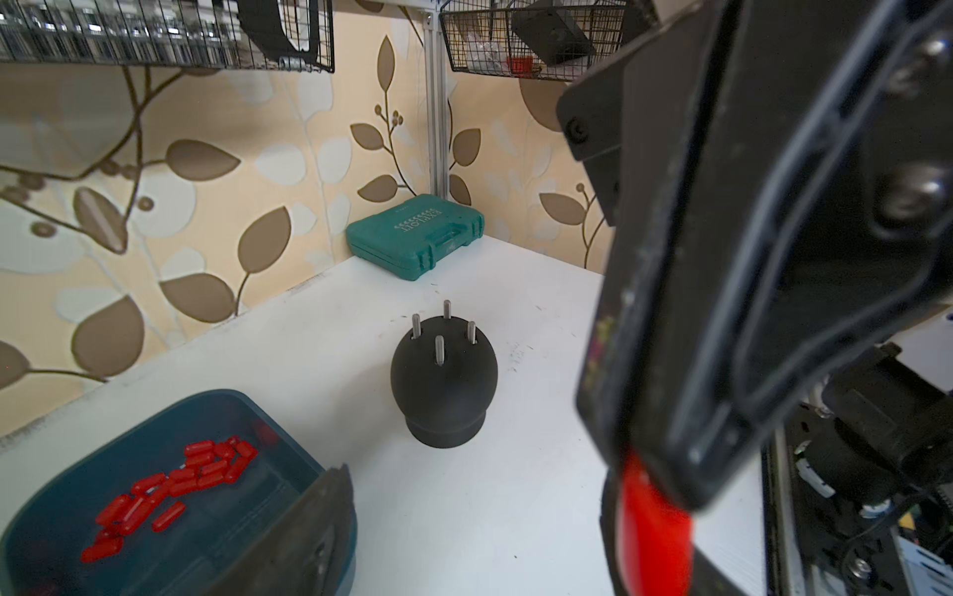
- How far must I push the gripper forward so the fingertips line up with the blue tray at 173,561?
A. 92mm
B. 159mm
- A. 92mm
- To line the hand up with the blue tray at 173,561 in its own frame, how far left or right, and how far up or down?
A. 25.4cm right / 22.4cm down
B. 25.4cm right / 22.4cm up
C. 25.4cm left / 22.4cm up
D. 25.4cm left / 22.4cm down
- D. 25.4cm left / 22.4cm down
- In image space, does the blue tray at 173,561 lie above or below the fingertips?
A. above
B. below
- B. below
